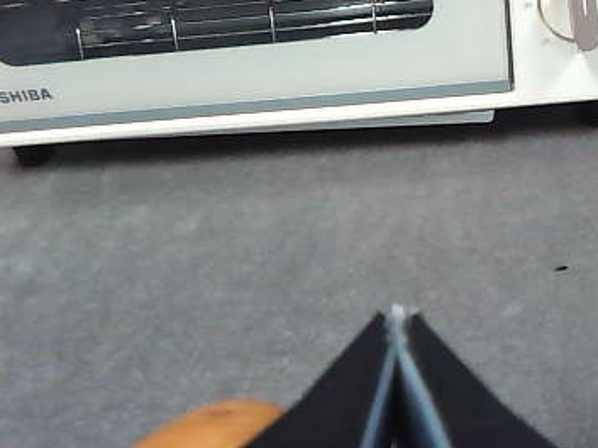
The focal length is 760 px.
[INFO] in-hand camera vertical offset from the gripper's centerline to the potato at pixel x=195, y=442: down: 1.3 inches
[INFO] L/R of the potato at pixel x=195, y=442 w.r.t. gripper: left
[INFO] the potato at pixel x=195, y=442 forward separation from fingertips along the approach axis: 0.4 inches
